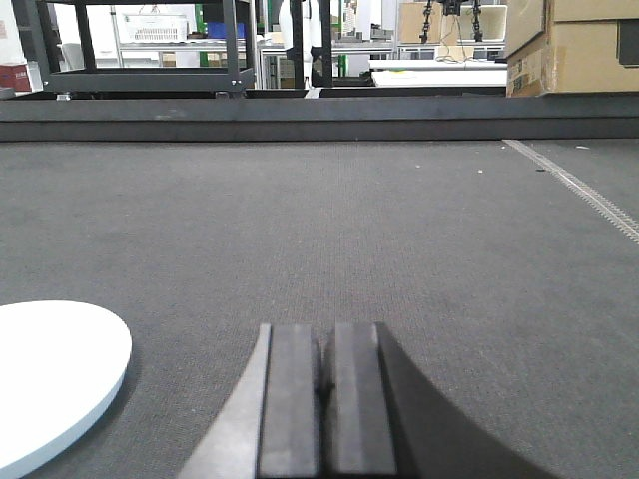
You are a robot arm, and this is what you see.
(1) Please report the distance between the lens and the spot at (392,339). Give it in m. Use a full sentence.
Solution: Relative to the camera, the spot at (392,339) sits at a depth of 0.112 meters.
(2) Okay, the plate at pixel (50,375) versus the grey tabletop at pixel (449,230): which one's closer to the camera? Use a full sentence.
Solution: Checking the plate at pixel (50,375) against the grey tabletop at pixel (449,230), the one with less depth is the plate.
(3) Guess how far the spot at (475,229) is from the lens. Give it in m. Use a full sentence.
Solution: Measured from the camera, the spot at (475,229) is 0.561 meters away.
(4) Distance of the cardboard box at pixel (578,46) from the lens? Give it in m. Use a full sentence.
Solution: The cardboard box at pixel (578,46) lies at roughly 0.865 meters from the camera.
